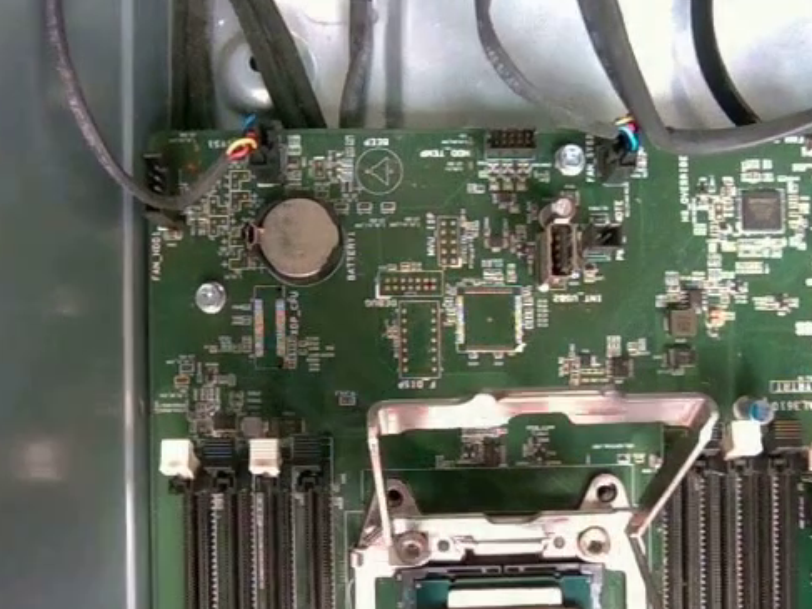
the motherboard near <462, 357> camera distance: 17.3 cm
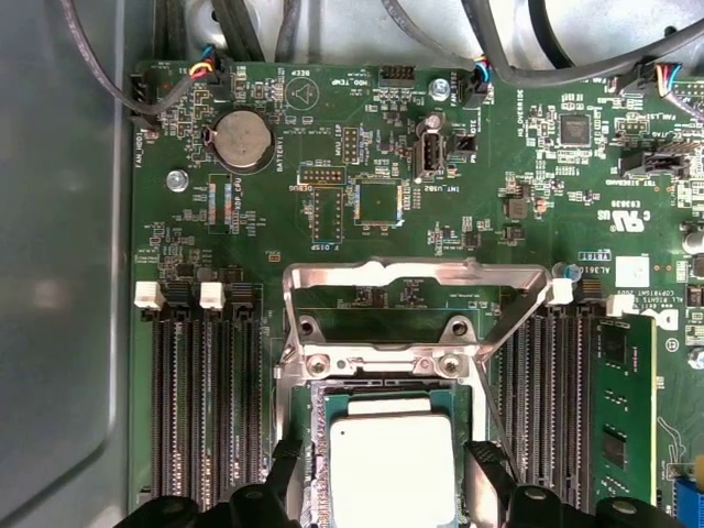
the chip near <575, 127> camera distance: 16.2 cm
